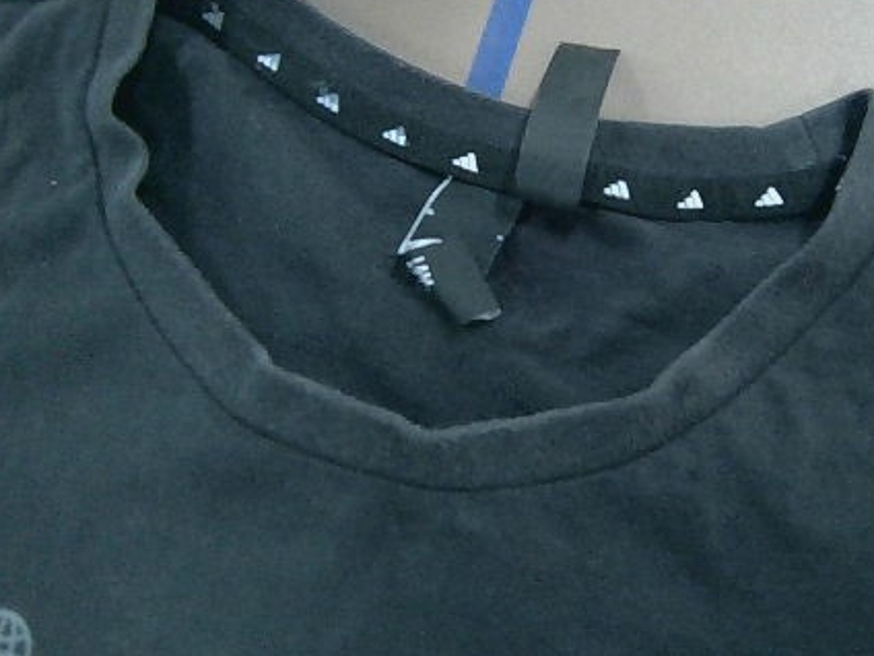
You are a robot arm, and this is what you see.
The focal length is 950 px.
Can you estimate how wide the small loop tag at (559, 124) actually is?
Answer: 1.6 cm.
